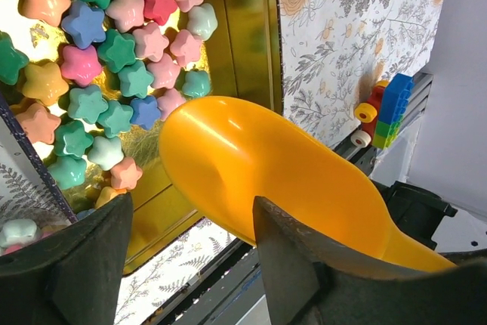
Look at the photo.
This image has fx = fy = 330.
Prompt: Do I correct left or right to get aligned with the yellow scoop at pixel [238, 155]?
Response: Right.

Prompt: What is the projected distance from the fingertips to the yellow scoop at pixel [238, 155] along the approach direction?
Response: Approximately 0.038 metres.

